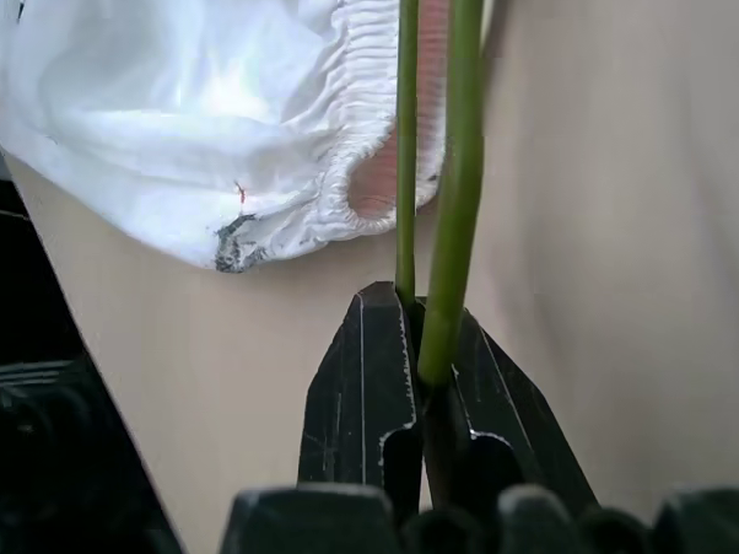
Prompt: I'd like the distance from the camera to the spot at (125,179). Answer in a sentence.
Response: The spot at (125,179) is at a depth of 21.4 centimeters.

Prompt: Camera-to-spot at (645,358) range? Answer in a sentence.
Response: In camera coordinates, the spot at (645,358) has a depth of 11.6 centimeters.

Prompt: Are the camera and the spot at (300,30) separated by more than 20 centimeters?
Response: nope

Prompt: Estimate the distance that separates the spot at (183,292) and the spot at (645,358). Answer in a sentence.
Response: The real-world distance between the spot at (183,292) and the spot at (645,358) is approximately 16.5 centimeters.

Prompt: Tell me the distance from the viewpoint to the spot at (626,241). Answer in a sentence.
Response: In this image, the depth of the spot at (626,241) is roughly 11.9 centimeters.

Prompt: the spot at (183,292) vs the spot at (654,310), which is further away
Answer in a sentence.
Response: Between the spot at (183,292) and the spot at (654,310), the more distant from the lens is the spot at (183,292).

